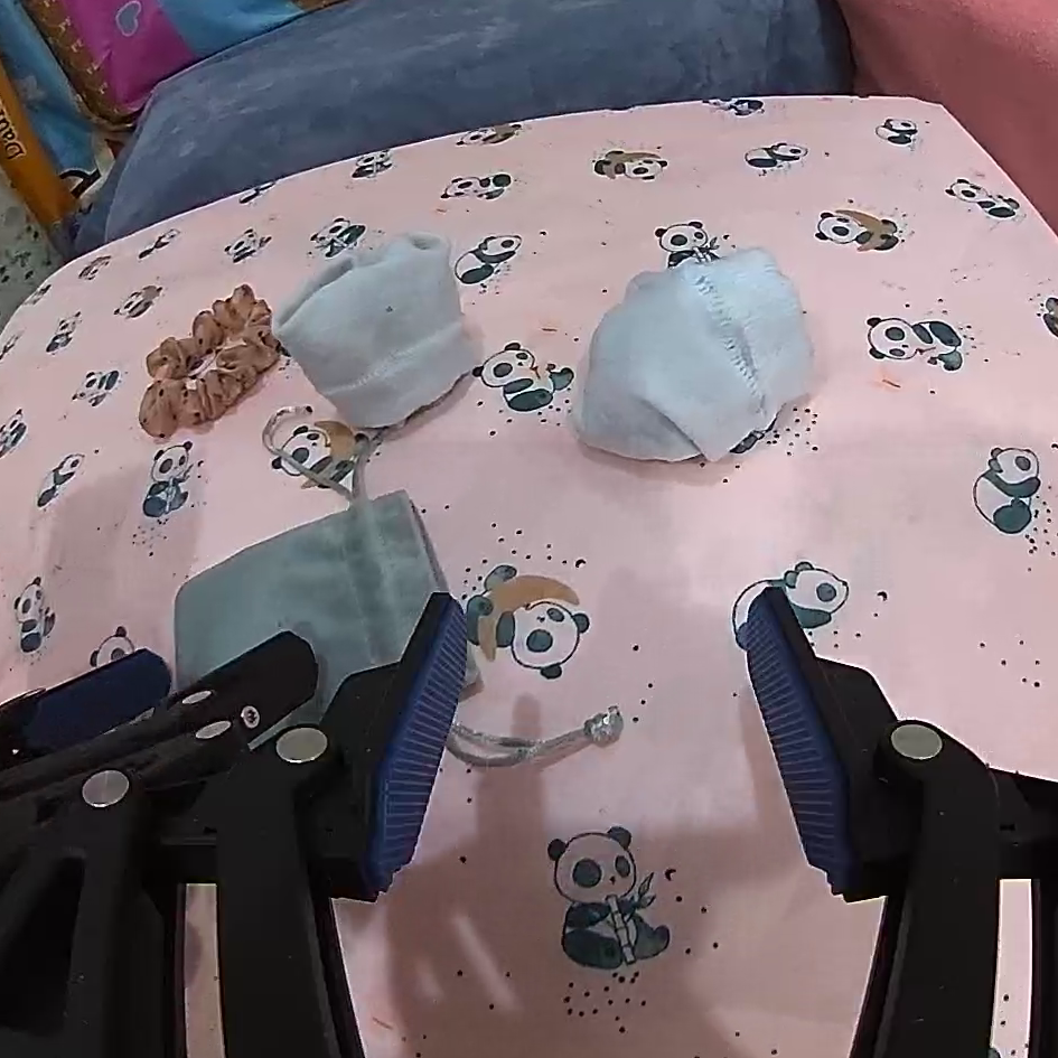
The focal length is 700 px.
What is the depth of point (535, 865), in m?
0.143
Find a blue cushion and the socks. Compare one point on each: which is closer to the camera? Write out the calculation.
Blue cushion: pixel (490, 35), depth ≈ 53.5 cm
Socks: pixel (378, 337), depth ≈ 20.6 cm
Compare the depths: 20.6 < 53.5
Closer: socks
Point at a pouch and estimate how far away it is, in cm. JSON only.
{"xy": [311, 583], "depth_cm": 18.6}
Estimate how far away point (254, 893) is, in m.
0.052
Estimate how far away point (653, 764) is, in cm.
15.6
